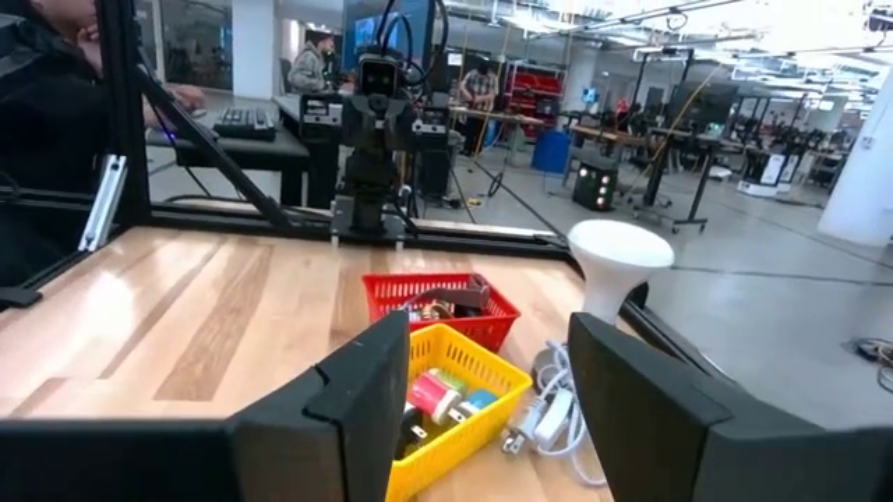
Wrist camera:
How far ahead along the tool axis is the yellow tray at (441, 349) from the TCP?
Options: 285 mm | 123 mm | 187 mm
285 mm
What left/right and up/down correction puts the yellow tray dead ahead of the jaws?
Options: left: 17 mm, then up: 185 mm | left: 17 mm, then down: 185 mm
left: 17 mm, then down: 185 mm
